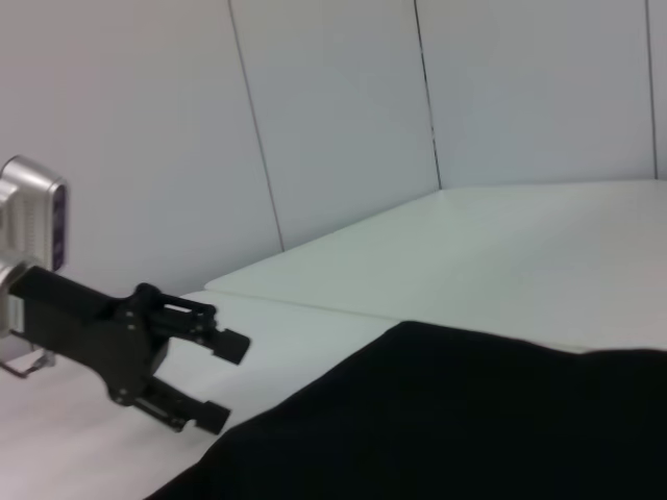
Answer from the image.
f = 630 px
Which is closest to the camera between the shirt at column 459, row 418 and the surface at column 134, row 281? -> The shirt at column 459, row 418.
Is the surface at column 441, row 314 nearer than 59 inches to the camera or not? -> Yep.
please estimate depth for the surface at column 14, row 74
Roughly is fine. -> 30 inches.
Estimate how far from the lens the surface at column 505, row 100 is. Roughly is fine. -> 44 inches.
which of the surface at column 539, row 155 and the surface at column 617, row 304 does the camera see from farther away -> The surface at column 539, row 155.
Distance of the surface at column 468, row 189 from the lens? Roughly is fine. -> 48 inches.
